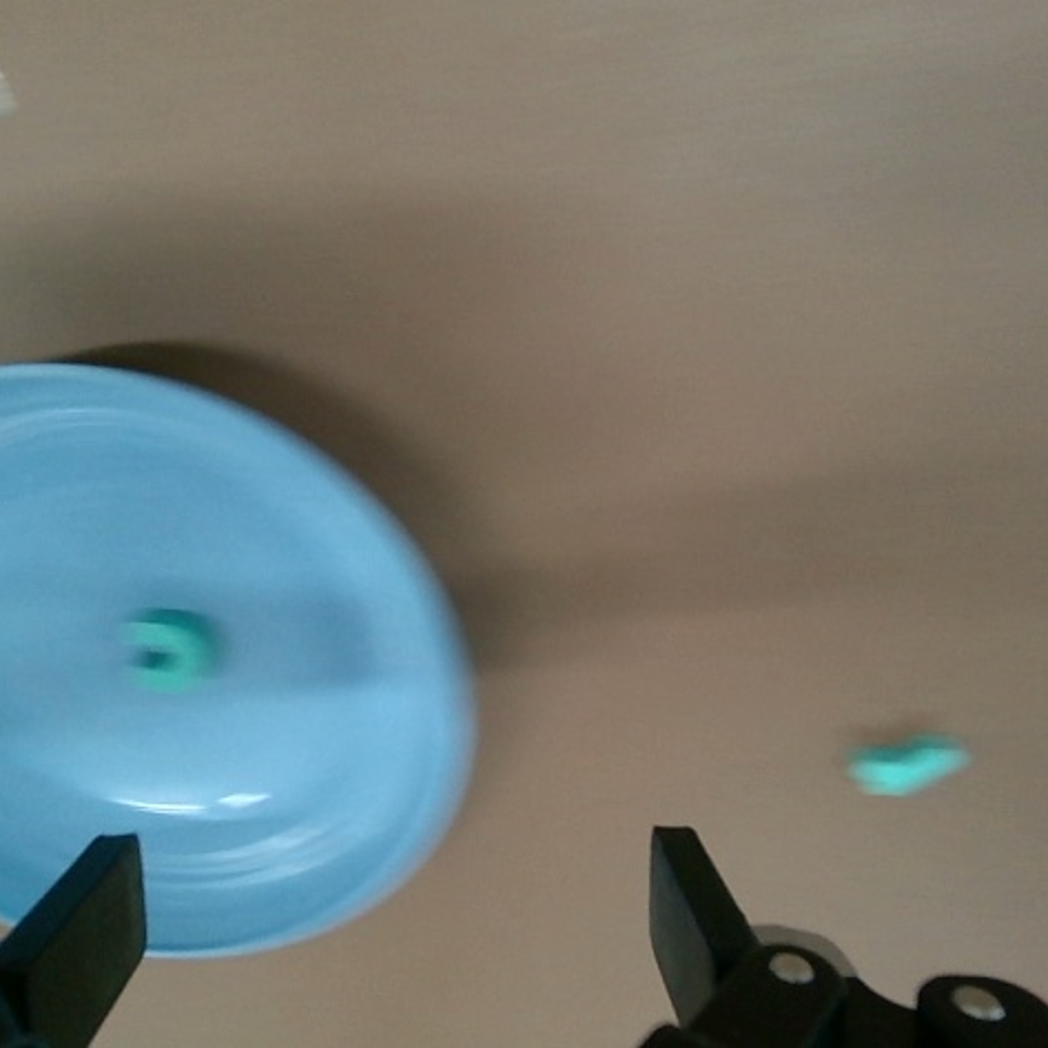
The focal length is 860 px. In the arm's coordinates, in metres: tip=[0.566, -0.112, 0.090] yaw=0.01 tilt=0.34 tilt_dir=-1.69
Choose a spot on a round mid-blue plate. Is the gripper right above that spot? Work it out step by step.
Round mid-blue plate: at (74, 603)
Spot straight below the gripper: (430, 637)
Offset right in the image ≈ -0.106 m
Offset up in the image ≈ 0.001 m
Image right, in the arm's axes = (cos(yaw), sin(yaw)) = (cos(0.01), sin(0.01)) = (1.000, 0.010)
Image up, in the arm's axes = (-sin(yaw), cos(yaw)) = (-0.010, 1.000)
Move = offset right × image right + offset up × image up = -0.106 × (1.000, 0.010) + 0.001 × (-0.010, 1.000) = (-0.106, 0.000) m
New position = tip + move = (0.566, -0.112) + (-0.106, 0.000) = (0.460, -0.112) m
Length of the move = √((-0.106)² + 0.000²) = 0.106 m
Lined up (within 0.02 m)? 0.106 ≥ 0.02, so no
